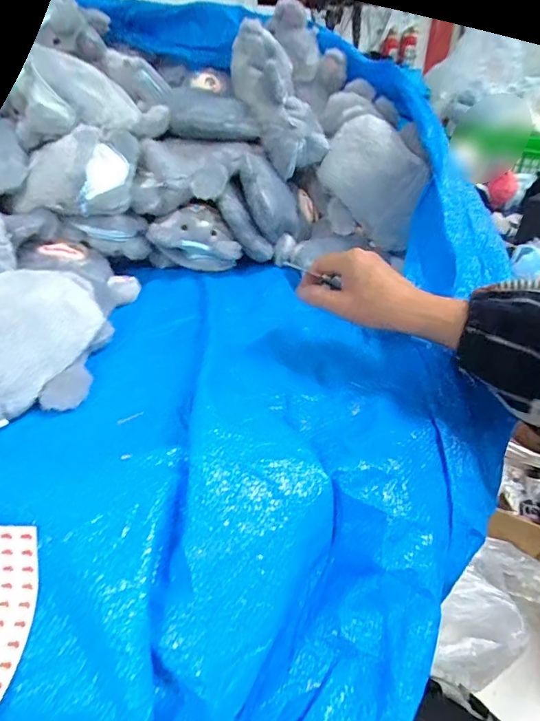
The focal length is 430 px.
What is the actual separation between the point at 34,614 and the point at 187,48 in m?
0.751

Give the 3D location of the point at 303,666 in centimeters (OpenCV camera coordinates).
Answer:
(2.1, 19.6, 27.8)

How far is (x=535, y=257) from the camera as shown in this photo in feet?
1.913

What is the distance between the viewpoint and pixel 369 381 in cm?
41.2

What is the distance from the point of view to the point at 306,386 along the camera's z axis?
412 millimetres

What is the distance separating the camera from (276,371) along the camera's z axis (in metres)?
0.430

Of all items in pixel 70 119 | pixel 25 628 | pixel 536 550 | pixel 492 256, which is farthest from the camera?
pixel 536 550

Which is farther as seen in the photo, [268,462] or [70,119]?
[70,119]

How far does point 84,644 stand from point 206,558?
0.074 m

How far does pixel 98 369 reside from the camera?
16.92 inches

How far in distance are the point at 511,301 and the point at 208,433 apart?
238mm

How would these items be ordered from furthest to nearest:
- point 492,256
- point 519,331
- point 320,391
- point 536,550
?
point 536,550, point 492,256, point 320,391, point 519,331

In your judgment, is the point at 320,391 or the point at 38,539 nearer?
the point at 38,539

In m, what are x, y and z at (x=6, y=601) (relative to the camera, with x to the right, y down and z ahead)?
(-0.145, 0.133, 0.239)

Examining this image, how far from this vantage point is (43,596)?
238mm

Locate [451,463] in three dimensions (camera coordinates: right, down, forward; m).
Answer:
(0.141, 0.080, 0.336)

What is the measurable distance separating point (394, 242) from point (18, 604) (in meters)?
0.541

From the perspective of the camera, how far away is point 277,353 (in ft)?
1.505

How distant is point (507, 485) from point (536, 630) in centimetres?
23.4

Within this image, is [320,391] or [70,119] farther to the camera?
[70,119]

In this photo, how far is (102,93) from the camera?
1.767ft

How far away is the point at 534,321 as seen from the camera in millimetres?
306

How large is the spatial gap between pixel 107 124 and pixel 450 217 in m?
0.427
